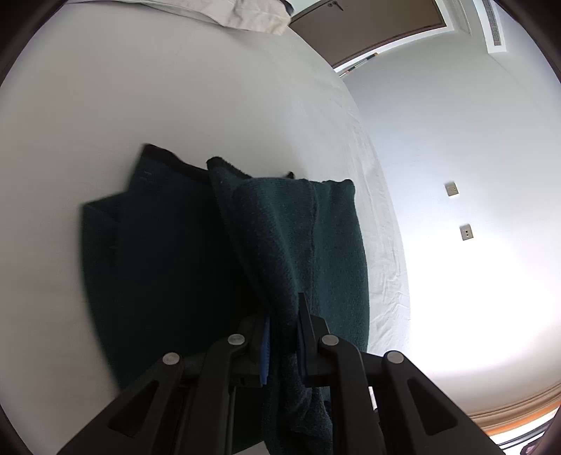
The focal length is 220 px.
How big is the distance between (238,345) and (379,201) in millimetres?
672

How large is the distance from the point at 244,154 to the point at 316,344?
233mm

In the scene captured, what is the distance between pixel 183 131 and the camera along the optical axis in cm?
18.9

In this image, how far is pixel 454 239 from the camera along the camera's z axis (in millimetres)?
1096

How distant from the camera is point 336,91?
2.489 ft

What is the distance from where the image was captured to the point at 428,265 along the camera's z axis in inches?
48.24

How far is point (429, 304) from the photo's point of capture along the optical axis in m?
1.198

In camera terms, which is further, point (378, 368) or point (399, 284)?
point (399, 284)

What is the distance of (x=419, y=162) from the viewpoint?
1277 mm

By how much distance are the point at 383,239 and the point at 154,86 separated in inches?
24.21

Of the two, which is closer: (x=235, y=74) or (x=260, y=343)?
(x=260, y=343)

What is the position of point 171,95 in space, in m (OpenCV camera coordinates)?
(-0.124, -0.166, 0.184)

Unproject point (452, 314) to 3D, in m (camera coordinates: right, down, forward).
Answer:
(1.192, 0.523, 1.064)

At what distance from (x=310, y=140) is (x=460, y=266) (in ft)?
4.516

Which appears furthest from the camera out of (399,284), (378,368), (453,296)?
(453,296)

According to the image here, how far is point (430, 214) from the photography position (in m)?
1.230

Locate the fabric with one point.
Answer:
(281,245)

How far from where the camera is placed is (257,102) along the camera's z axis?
0.301m
